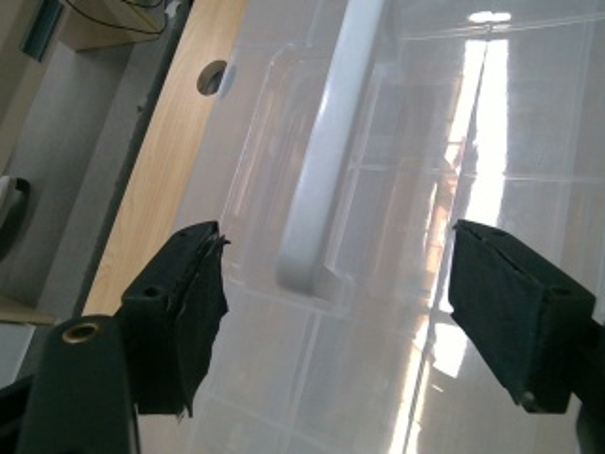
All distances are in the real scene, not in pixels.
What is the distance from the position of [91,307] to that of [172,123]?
241mm

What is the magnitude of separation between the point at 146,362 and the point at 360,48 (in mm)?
111

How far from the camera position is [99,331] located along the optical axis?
65mm

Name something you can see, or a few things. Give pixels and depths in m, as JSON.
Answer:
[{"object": "white handle", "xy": [311, 256], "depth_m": 0.118}]

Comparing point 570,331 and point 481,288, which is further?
point 481,288

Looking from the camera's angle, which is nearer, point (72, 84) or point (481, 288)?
point (481, 288)

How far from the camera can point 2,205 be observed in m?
1.62

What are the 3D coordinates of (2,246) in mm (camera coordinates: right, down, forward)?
(-1239, 82, 1659)

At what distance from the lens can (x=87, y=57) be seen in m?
1.79

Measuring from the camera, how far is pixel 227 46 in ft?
1.65

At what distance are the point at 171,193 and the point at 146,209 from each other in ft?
0.12

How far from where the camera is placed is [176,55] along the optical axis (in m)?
0.54

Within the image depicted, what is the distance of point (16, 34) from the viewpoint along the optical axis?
1.20m

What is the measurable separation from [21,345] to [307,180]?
1537mm

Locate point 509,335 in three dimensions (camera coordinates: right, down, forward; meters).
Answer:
(0.040, 0.021, 0.080)

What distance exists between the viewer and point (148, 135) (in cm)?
52.2

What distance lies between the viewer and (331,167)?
0.404ft

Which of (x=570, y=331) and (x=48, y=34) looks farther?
(x=48, y=34)
